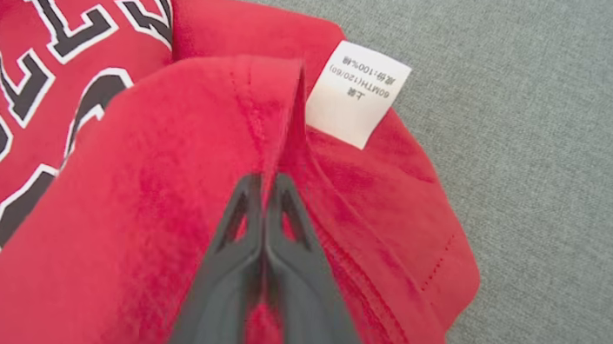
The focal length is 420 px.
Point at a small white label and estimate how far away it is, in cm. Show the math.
Location: (356, 92)
Opposite edges: (331, 135), (377, 52)
Size in the image = sqrt((377 - 331)**2 + (135 - 52)**2) = 95 px
Actual size ~ 3.1 cm
Distance from the camera = focal length * actual size / size in the image = 420 * 3.1 / 95 = 13.7 cm
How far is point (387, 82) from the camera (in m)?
0.138
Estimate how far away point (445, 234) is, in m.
0.145
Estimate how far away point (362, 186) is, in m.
0.145
